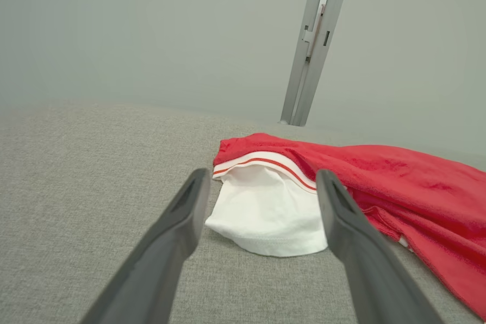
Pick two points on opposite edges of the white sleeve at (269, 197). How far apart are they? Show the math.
Physical size ~ 9.5 cm
Endpoints: (264, 255), (274, 153)
Size in the image = sqrt((274 - 264)**2 + (255 - 153)**2) = 102 px
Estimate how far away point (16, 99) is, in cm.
72.6
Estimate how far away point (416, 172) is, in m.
0.309
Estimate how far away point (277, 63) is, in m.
0.705
